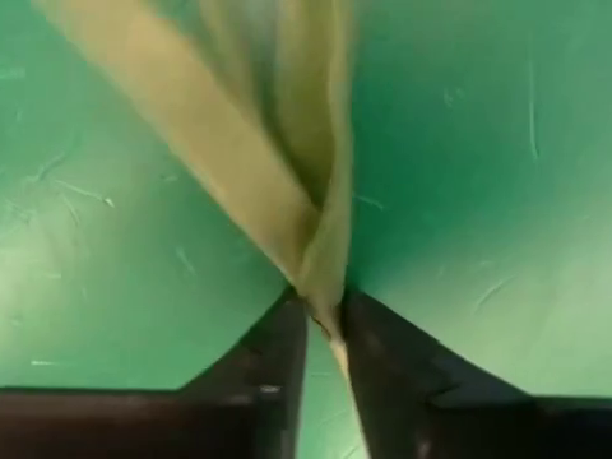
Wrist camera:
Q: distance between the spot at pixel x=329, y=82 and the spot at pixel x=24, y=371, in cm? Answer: About 13 centimetres.
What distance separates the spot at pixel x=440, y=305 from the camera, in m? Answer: I'd say 0.12 metres.
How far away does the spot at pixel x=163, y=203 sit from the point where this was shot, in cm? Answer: 10 centimetres or so.
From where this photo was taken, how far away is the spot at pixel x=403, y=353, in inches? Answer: About 3 inches.
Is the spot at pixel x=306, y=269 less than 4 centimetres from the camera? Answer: No
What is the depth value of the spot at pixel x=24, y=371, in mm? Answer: Looks like 126 millimetres.
